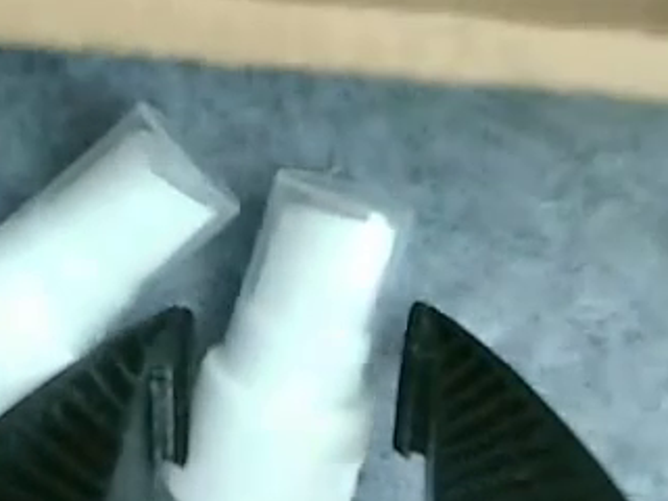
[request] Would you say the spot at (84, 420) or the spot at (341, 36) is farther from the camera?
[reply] the spot at (84, 420)
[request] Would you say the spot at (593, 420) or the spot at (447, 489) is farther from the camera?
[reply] the spot at (593, 420)
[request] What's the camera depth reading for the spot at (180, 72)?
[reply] approximately 11.9 centimetres
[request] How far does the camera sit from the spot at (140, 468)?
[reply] approximately 10.6 centimetres
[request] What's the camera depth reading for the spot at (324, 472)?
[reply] approximately 11.4 centimetres
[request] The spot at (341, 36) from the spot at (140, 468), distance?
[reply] approximately 5.5 centimetres
